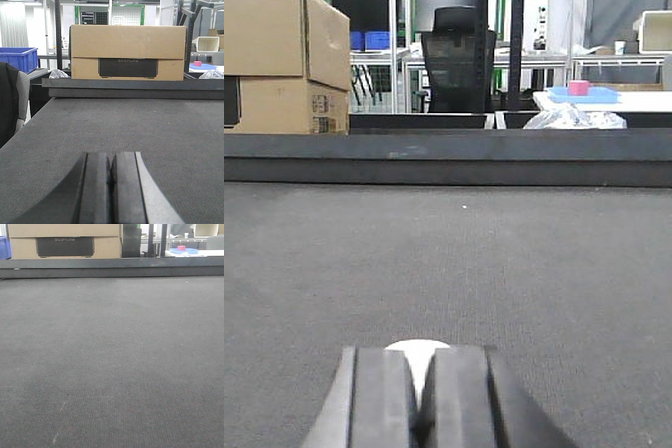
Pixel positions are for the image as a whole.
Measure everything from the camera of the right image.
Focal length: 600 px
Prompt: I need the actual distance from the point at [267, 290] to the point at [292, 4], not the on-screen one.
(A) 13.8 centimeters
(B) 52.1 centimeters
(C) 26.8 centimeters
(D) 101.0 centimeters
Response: B

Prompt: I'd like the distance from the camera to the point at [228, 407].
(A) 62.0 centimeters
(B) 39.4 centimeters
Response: B

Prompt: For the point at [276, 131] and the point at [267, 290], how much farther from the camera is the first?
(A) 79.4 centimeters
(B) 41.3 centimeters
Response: B

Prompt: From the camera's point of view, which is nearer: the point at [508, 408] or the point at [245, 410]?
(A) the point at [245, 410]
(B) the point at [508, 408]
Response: B

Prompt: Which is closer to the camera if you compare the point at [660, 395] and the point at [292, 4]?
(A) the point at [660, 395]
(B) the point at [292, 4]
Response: A

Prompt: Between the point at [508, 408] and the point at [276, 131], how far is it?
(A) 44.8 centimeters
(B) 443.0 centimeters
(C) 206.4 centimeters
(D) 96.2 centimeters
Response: D

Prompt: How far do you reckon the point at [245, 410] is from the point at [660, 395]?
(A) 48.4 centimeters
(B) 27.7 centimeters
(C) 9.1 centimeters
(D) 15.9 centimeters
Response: B

